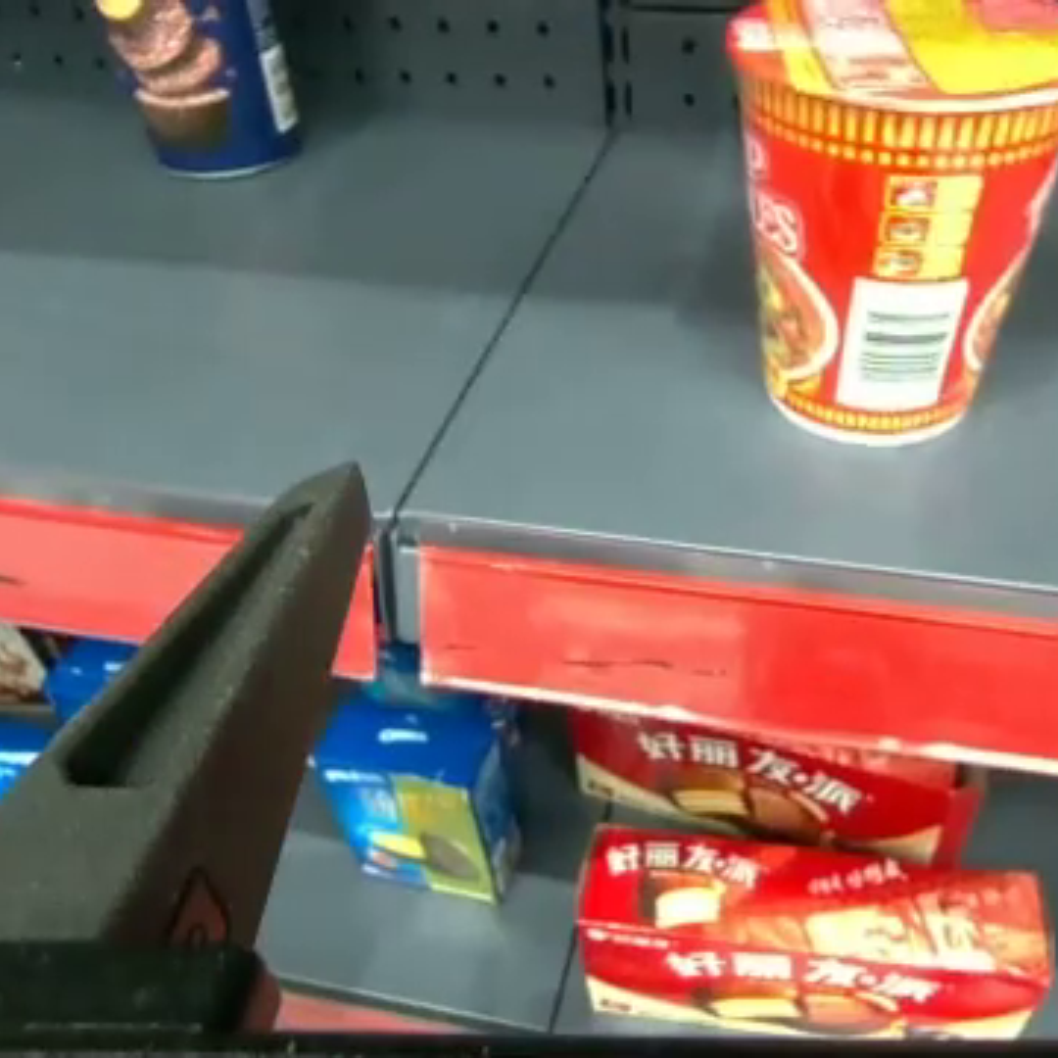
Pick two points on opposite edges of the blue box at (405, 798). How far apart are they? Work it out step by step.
Physical size ≈ 11.1 cm
Edges: (323, 788), (513, 811)
Apparent size = √((513 - 323)² + (811 - 788)²) = 191 px
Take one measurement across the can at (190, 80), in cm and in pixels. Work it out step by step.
Physical size ≈ 6.5 cm
Edges: (137, 99), (282, 50)
Apparent size = √((282 - 137)² + (99 - 50)²) = 153 px
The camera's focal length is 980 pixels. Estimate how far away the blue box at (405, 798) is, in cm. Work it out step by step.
Distance = focal length · physical size / apparent size = 980 · 11.1 / 191 = 57.0 cm
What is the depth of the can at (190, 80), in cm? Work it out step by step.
Distance = focal length · physical size / apparent size = 980 · 6.5 / 153 = 41.6 cm
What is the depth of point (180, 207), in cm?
42.3
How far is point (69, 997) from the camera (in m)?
0.06
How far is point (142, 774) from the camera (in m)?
0.08
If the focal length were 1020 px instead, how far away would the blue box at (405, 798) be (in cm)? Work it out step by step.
Distance = focal length · physical size / apparent size = 1020 · 11.1 / 191 = 59.3 cm
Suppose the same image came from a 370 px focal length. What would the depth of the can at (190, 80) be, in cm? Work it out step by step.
Distance = focal length · physical size / apparent size = 370 · 6.5 / 153 = 15.7 cm
